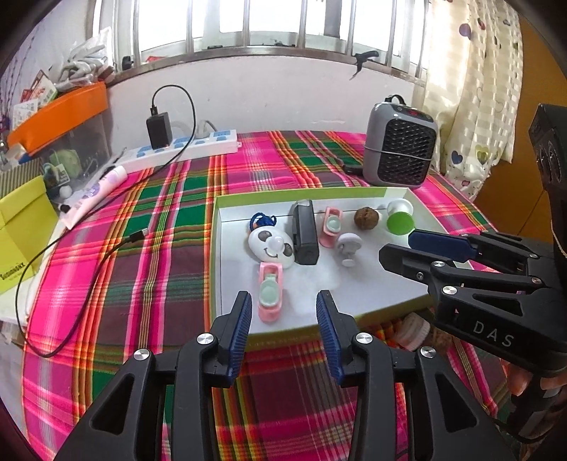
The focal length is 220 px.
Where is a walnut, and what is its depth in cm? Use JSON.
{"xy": [366, 218], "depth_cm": 21.7}
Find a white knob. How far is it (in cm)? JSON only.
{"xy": [349, 246], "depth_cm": 19.5}
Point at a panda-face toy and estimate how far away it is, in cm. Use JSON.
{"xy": [271, 246], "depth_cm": 18.2}
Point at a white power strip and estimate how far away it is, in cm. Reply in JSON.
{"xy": [203, 147], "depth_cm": 34.7}
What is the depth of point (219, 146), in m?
0.355
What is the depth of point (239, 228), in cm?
22.6
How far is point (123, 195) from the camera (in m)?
0.275
